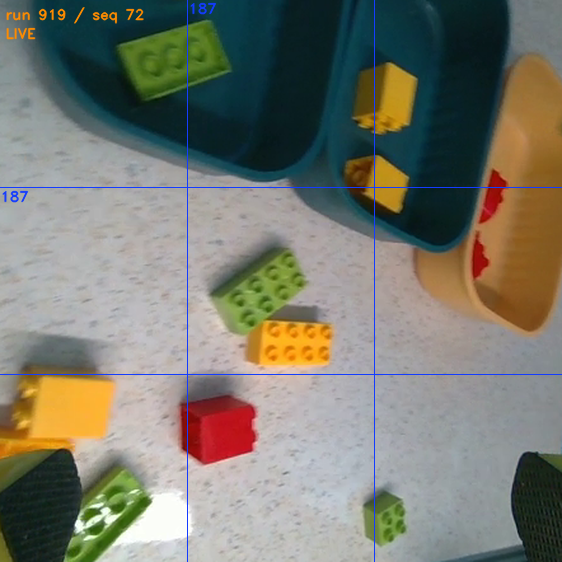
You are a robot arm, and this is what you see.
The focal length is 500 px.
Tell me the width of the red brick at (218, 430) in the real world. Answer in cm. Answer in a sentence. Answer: Side to side, the width of the red brick at (218, 430) is about 4.9 cm.
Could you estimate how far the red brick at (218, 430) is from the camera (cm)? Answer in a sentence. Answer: The camera is separated from the red brick at (218, 430) by 30.7 cm.
